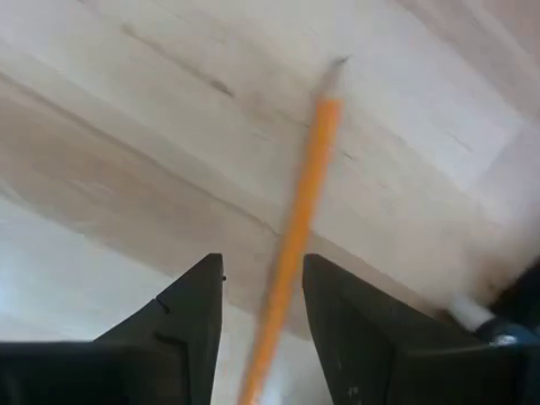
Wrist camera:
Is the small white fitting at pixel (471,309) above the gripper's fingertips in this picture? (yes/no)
no
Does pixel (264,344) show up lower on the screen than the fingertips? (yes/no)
yes
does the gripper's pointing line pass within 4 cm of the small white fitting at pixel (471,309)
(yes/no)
no
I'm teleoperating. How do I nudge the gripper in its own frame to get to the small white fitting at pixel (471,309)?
right: 9.5 cm, down: 4.1 cm and forward: 3.5 cm
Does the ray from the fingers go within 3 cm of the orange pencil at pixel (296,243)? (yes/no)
yes
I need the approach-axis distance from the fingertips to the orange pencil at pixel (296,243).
2.8 cm
